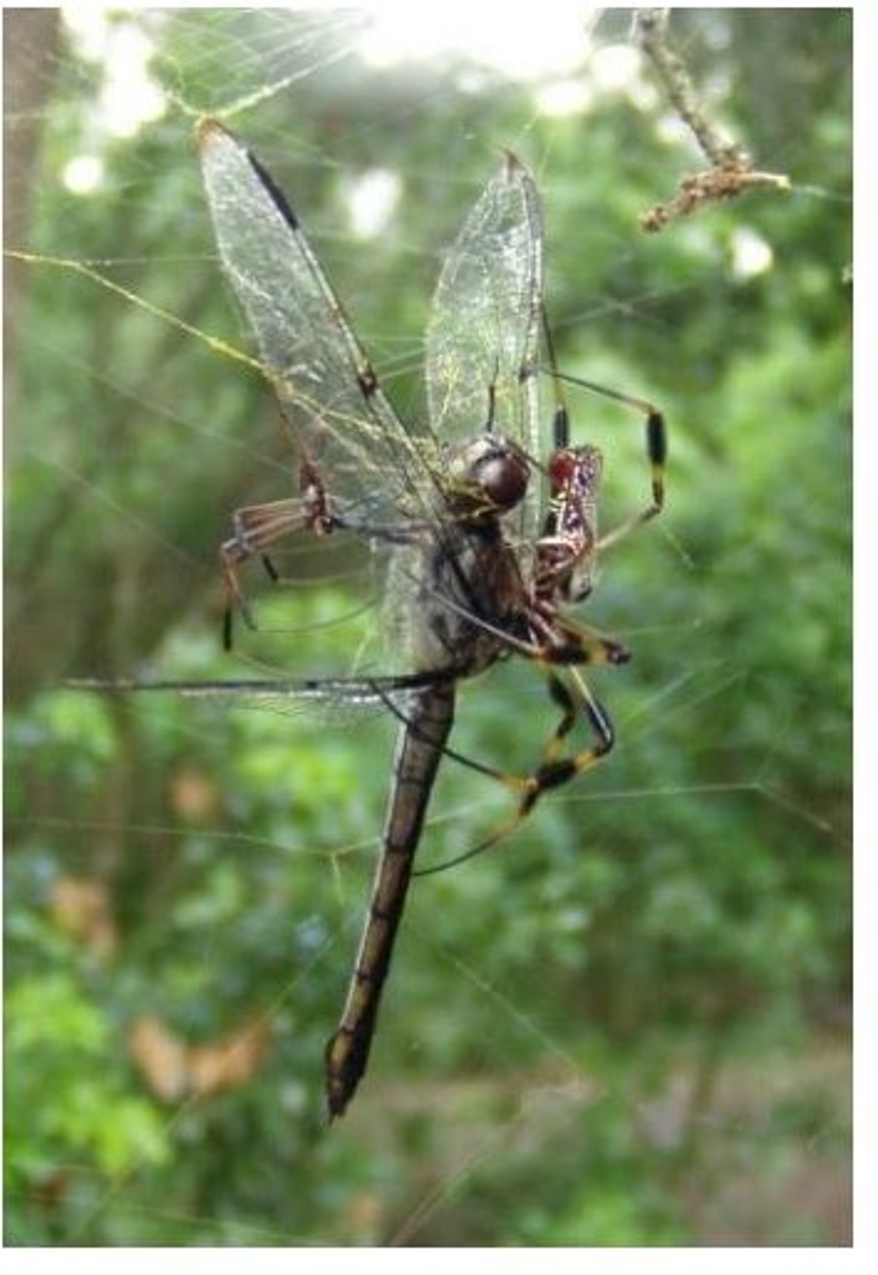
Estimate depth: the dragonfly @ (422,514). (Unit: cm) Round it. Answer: 26 centimetres.
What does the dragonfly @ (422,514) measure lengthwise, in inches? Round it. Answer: 3 inches.
